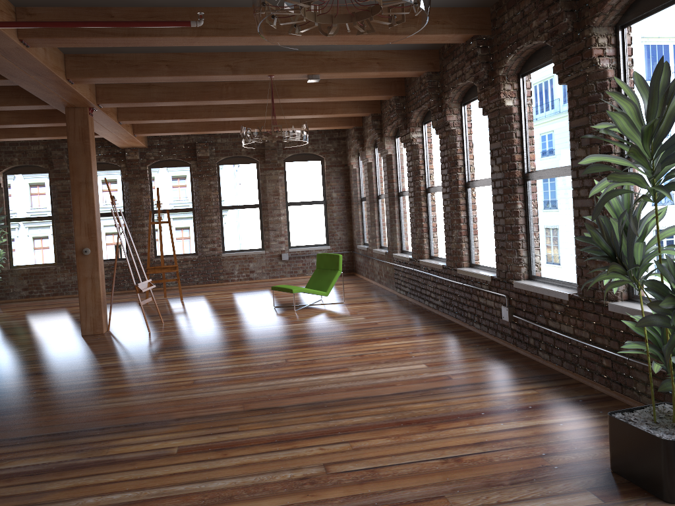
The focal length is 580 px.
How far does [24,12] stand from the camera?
501 cm

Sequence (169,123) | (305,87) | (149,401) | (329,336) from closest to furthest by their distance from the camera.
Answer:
1. (149,401)
2. (329,336)
3. (305,87)
4. (169,123)

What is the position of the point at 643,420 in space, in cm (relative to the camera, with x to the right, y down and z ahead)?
(161, 102, 307)

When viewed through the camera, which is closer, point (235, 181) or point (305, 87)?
point (305, 87)

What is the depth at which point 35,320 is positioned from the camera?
31.2 ft

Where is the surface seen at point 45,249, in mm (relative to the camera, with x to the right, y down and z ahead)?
(-6242, 499, 12469)

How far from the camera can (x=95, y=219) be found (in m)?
7.92

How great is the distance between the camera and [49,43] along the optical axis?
5206mm

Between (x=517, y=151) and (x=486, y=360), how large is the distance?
2.03 meters

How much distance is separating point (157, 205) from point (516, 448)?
899 centimetres

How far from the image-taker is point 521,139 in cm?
570

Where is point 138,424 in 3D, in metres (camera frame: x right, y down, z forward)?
(-1.47, 1.46, 4.29)

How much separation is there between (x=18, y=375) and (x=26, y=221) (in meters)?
7.45

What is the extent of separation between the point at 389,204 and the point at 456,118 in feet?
10.6

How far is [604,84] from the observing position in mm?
4259

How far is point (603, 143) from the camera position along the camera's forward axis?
14.1ft

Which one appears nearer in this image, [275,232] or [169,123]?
[169,123]

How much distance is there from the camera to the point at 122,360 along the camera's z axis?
6.33 m

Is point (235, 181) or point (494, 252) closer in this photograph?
point (494, 252)

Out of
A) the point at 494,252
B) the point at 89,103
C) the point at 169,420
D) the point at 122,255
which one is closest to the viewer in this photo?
the point at 169,420

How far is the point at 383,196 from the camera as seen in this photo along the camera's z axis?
36.1 feet

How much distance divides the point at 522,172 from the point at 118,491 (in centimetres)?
439

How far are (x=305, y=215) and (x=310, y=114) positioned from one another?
394cm
